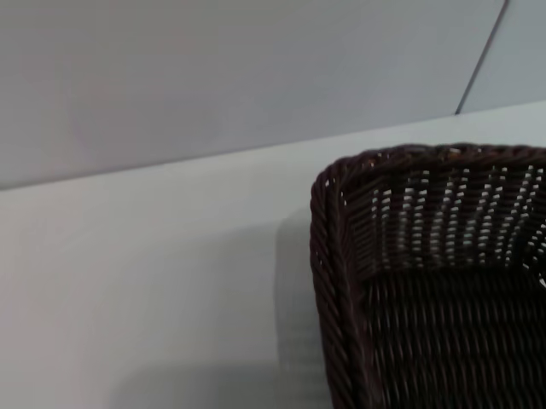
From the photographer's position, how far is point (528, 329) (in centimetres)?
40.9

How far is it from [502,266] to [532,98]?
0.217 meters

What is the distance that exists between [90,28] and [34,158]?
143mm

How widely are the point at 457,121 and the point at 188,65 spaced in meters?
0.295

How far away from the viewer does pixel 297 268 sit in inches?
17.40

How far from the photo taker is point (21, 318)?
0.404 m

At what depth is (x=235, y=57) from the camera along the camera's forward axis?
0.416 metres

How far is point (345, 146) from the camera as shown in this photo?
0.527 metres

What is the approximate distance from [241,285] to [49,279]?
0.155 m

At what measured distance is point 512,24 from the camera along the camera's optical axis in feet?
1.510

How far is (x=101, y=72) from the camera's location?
1.305 ft

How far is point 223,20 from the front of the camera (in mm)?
387

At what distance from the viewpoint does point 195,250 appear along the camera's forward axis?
0.450 meters

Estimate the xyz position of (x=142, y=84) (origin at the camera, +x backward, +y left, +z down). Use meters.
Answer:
(-0.416, 0.099, -0.098)

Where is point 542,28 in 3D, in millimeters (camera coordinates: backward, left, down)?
(-474, -249, -162)

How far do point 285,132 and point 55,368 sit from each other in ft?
0.939

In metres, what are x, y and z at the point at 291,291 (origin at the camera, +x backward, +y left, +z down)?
(-0.427, -0.020, 0.070)

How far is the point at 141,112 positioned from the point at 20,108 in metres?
0.091
